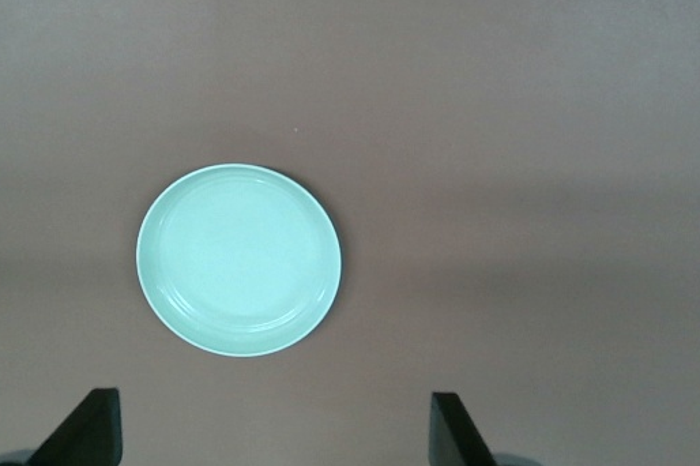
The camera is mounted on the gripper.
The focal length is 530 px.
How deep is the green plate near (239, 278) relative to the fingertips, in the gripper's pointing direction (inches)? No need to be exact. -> 15 inches
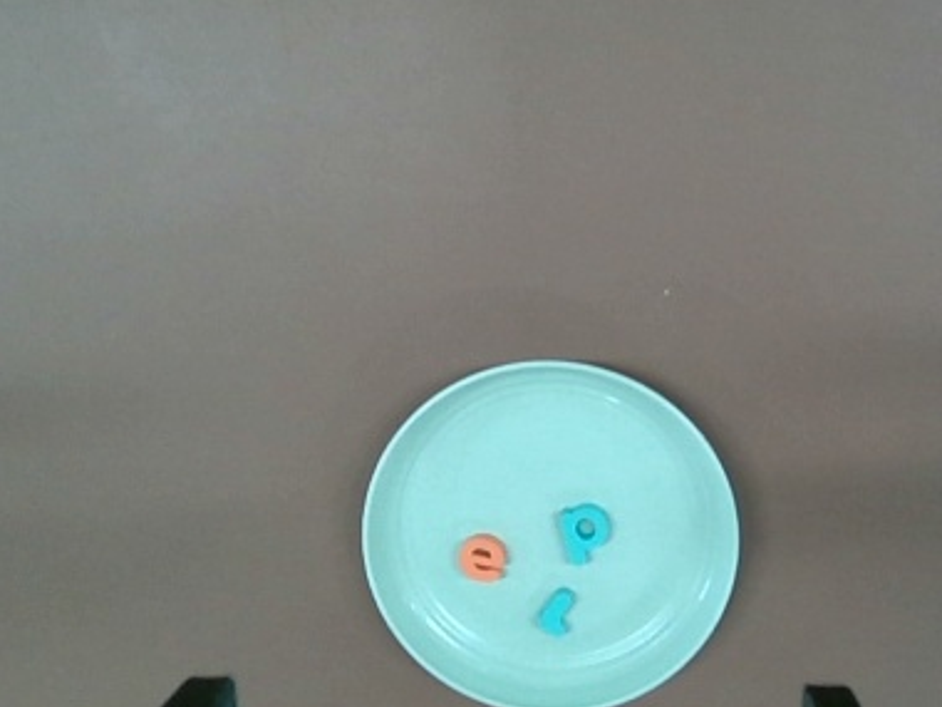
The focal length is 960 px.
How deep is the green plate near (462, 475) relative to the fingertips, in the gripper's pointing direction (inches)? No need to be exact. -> 14 inches
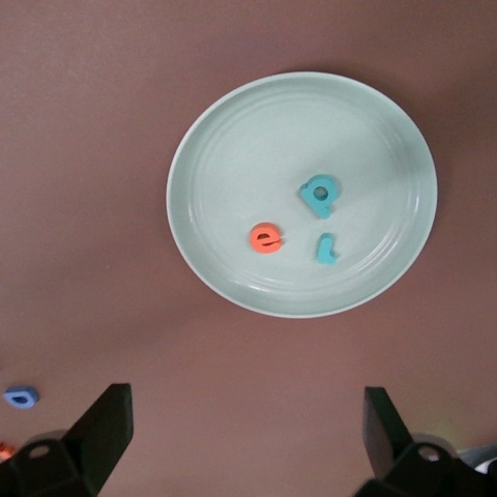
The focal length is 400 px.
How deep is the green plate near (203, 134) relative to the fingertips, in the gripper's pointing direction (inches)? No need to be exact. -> 5 inches
